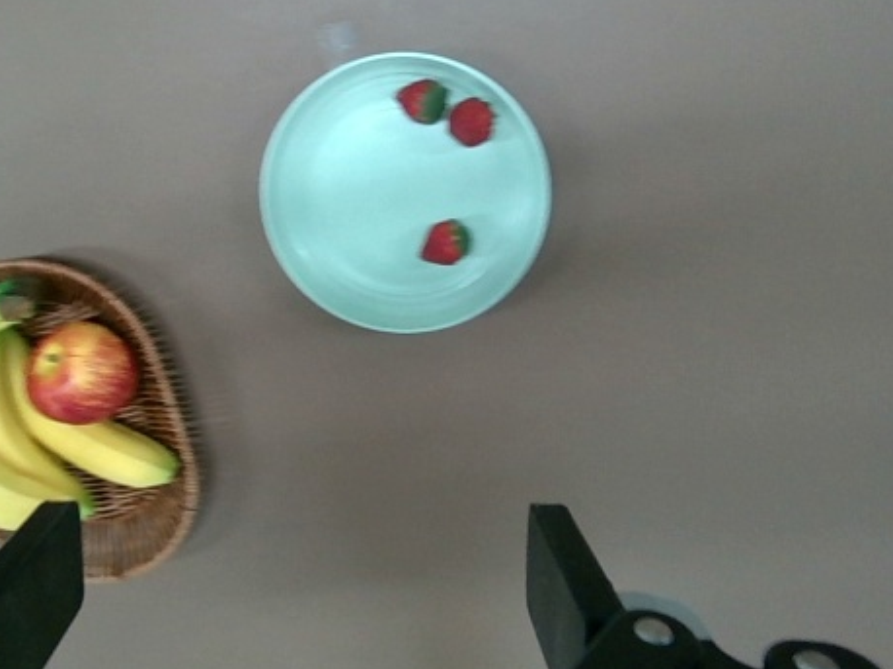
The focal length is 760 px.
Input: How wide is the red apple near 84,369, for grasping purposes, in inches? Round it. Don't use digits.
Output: three inches
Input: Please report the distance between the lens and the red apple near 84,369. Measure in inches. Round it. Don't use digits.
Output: twenty-one inches
